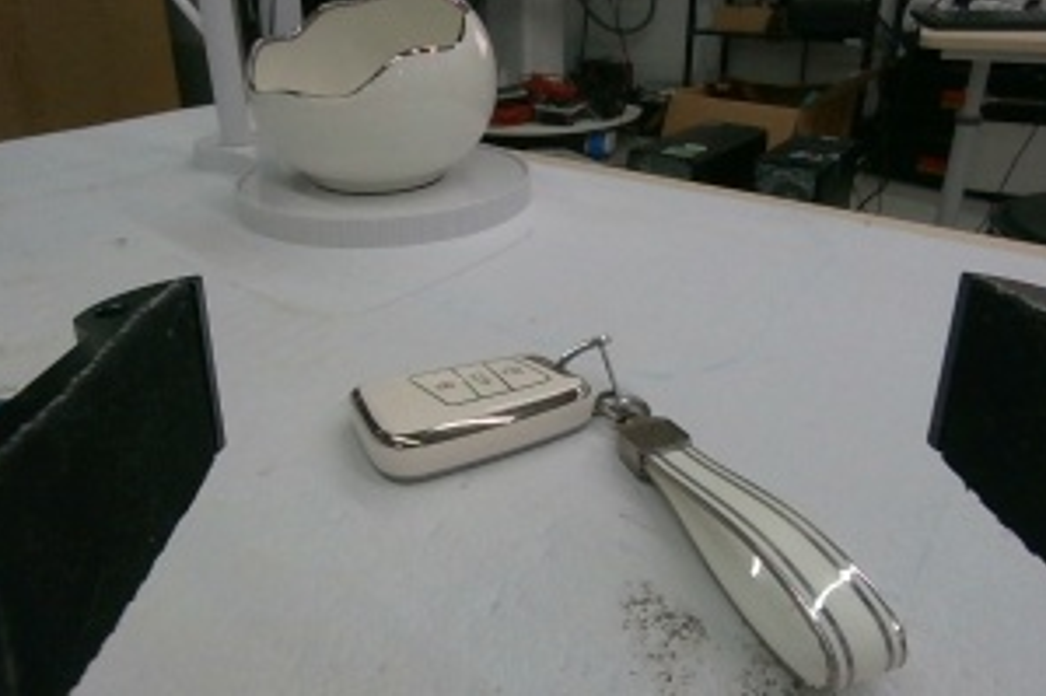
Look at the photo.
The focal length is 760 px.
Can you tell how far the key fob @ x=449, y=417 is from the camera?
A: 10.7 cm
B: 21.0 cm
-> B
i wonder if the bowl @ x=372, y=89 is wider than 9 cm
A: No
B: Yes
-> B
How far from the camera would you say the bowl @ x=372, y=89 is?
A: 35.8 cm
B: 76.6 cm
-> A
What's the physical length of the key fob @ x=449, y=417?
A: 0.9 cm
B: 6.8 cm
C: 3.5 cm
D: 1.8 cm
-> B
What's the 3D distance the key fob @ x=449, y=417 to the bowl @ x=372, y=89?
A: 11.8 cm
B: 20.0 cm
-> B
